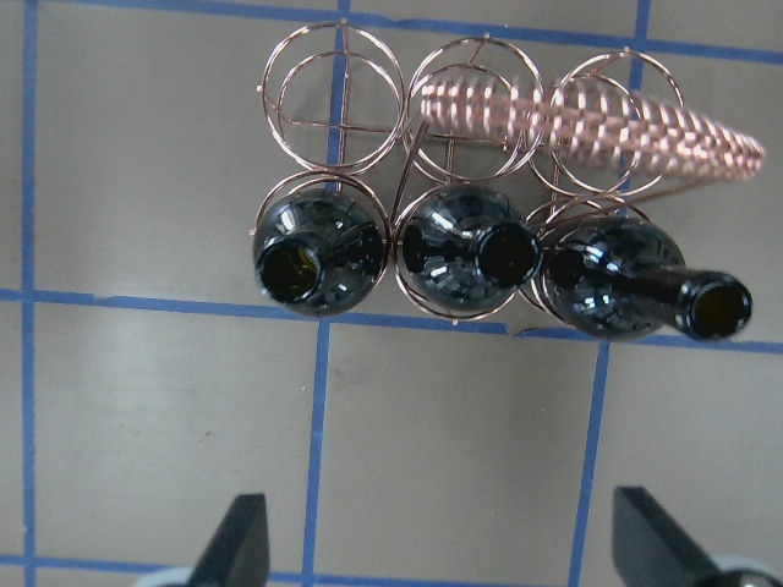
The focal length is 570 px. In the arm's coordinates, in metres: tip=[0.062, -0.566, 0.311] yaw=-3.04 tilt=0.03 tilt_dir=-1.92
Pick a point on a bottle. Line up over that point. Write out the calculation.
Bottle: pixel (616, 280)
Going straight down, the gripper lands at: (404, 338)
Offset right in the image ≈ 0.105 m
Offset up in the image ≈ 0.055 m
Image right, in the arm's axes = (cos(yaw), sin(yaw)) = (cos(-3.04), sin(-3.04)) = (-0.995, -0.101)
Image up, in the arm's axes = (-sin(yaw), cos(yaw)) = (0.101, -0.995)
Move = offset right × image right + offset up × image up = 0.105 × (-0.995, -0.101) + 0.055 × (0.101, -0.995) = (-0.099, -0.065) m
Goal = tip + move = (0.062, -0.566) + (-0.099, -0.065) = (-0.037, -0.631) m
Length of the move = √((-0.099)² + (-0.065)²) = 0.118 m
Lined up to begin with (within 0.02 m)? 0.118 ≥ 0.02, so no
